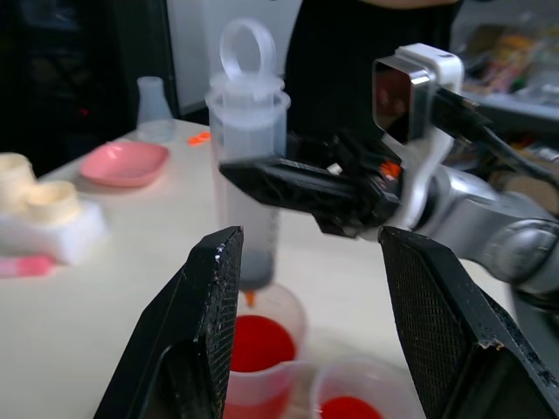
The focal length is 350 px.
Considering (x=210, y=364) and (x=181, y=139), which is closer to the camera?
(x=210, y=364)

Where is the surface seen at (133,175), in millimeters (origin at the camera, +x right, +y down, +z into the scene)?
(-264, -63, 630)

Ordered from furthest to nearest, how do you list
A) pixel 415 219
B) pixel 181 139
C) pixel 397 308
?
1. pixel 181 139
2. pixel 415 219
3. pixel 397 308

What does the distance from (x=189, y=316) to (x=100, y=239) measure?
48.1cm

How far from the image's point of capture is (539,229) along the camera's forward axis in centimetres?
22.0

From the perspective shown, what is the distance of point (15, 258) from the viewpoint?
0.440 meters

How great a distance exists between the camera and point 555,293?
9.13 inches

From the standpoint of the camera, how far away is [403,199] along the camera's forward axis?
0.193 m

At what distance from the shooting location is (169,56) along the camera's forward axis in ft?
3.362

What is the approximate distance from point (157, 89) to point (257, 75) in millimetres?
614

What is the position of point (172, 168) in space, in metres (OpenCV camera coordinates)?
(-0.203, -0.082, 0.666)

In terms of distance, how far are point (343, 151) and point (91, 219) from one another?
394 mm

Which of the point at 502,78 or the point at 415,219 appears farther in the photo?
the point at 502,78

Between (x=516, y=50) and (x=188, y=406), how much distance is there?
1707mm

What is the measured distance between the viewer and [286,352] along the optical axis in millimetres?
290

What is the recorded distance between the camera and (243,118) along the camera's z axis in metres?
0.173

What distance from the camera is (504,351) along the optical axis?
0.057m

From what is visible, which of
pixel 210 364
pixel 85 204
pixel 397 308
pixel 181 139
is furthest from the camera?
pixel 181 139

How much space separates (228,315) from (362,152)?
0.450 ft

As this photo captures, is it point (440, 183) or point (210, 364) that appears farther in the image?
point (440, 183)

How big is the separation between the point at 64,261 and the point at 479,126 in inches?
18.76

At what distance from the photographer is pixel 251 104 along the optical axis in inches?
6.78

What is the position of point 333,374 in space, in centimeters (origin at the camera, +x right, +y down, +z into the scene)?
(4.4, 13.1, 27.2)
